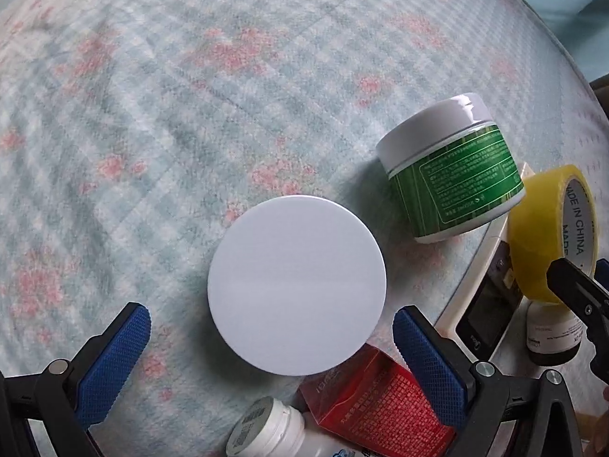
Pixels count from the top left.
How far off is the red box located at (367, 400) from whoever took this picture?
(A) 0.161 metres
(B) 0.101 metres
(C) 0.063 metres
B
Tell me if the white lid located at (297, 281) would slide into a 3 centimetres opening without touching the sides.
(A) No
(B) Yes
A
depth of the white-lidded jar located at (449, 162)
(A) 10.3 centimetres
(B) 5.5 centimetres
A
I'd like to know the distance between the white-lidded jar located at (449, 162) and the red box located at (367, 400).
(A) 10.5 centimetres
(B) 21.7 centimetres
A
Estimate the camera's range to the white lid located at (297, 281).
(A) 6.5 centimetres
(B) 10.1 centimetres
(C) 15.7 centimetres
B
